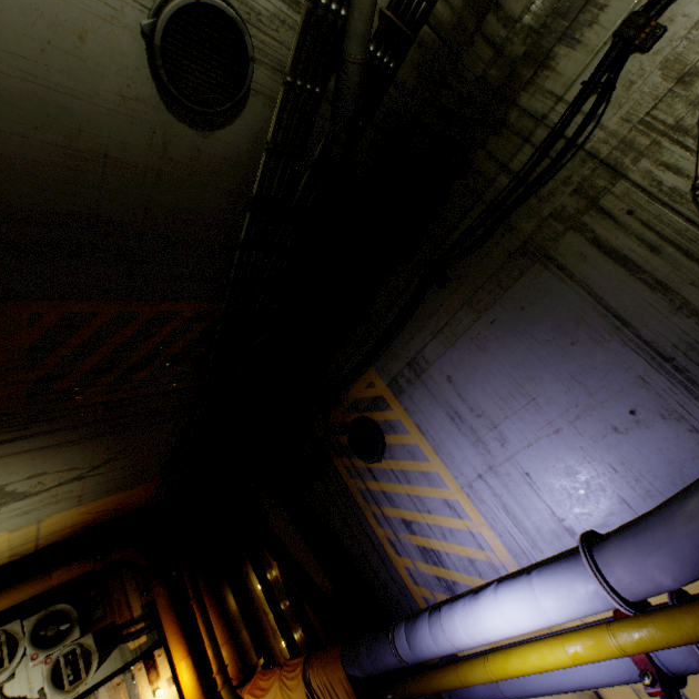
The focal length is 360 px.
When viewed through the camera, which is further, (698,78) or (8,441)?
(8,441)

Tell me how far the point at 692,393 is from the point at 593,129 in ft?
9.29

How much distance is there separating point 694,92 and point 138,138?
16.3ft

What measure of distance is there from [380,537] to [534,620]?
3192 millimetres

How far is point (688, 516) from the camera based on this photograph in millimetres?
2636

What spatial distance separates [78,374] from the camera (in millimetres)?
4692

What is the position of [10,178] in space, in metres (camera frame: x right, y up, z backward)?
(-2.65, 1.34, -2.77)

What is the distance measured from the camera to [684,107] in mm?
3271

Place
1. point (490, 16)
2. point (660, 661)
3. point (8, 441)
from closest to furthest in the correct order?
point (660, 661), point (490, 16), point (8, 441)

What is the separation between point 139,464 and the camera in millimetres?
7515

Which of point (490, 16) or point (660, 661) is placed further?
point (490, 16)

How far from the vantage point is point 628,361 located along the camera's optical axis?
3.71m

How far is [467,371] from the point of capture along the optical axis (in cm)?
490

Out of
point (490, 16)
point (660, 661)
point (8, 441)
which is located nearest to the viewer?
point (660, 661)

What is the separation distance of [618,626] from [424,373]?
329cm

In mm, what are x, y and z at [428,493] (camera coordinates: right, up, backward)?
(1233, -2229, -5509)

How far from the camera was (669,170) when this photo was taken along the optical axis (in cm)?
337

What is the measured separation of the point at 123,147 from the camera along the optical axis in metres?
3.02

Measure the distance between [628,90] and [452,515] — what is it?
17.9 feet

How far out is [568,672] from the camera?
146 inches

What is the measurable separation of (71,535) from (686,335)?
467 inches

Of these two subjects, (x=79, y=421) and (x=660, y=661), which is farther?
(x=79, y=421)

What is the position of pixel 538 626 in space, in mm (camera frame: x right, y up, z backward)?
(1829, -2674, -3439)
